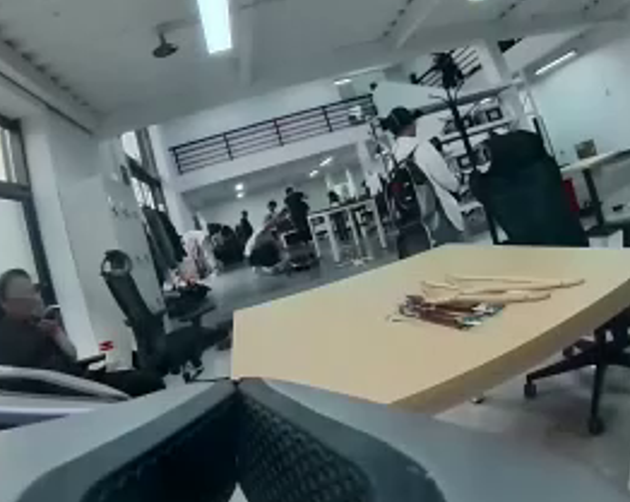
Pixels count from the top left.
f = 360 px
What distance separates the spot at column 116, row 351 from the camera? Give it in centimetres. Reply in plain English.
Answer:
In camera coordinates, the spot at column 116, row 351 has a depth of 269.6 centimetres.
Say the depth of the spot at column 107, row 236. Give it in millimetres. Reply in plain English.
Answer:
The estimated depth of the spot at column 107, row 236 from the camera is 2608 millimetres.
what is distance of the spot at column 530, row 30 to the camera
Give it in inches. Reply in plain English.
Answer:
The camera sees the spot at column 530, row 30 at a depth of 167.2 inches.
